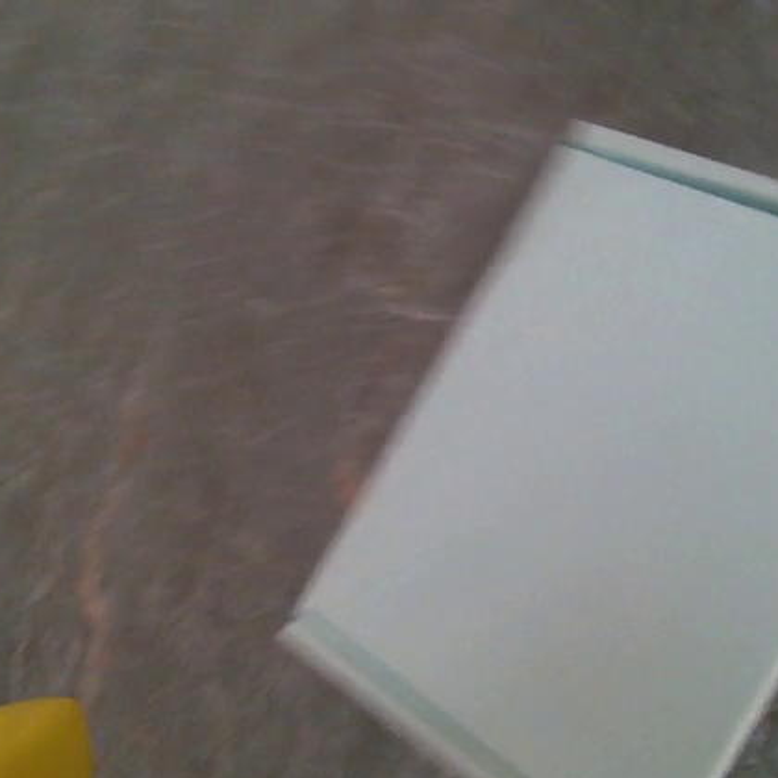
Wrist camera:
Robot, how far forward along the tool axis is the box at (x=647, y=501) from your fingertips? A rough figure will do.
Still 3 in.
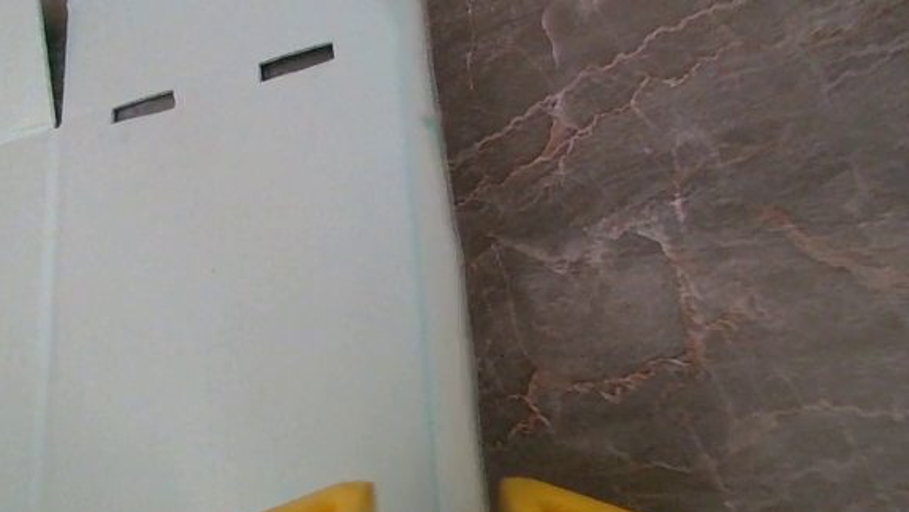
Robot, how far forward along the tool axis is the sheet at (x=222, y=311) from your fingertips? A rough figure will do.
Still 2 in.
